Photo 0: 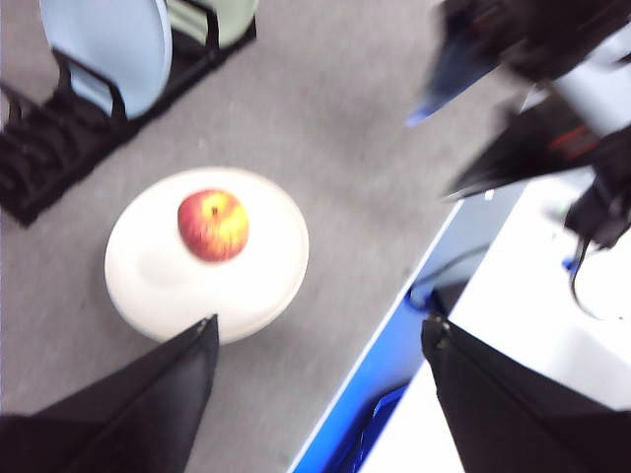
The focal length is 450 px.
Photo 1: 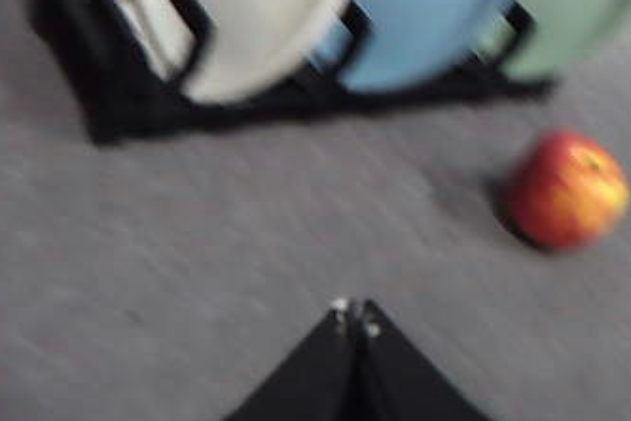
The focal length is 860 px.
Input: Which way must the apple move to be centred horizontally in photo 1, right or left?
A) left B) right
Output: A
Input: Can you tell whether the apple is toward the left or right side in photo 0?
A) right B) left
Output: B
